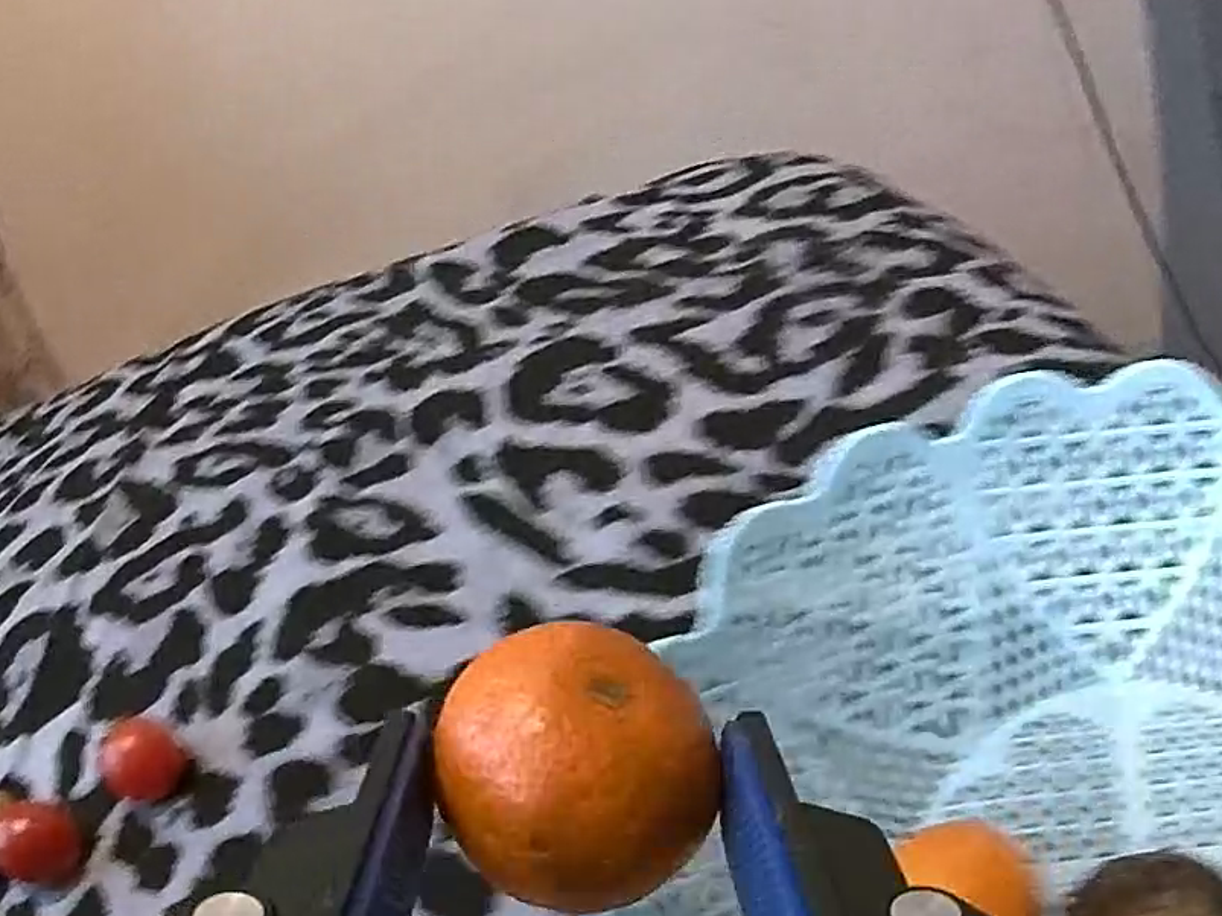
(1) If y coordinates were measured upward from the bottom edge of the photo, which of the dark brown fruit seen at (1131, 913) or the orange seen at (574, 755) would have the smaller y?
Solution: the dark brown fruit
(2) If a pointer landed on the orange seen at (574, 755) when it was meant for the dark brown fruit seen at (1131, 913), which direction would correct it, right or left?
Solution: right
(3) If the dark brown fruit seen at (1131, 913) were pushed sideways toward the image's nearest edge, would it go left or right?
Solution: right
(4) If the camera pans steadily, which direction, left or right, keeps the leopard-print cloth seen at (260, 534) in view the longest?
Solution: left
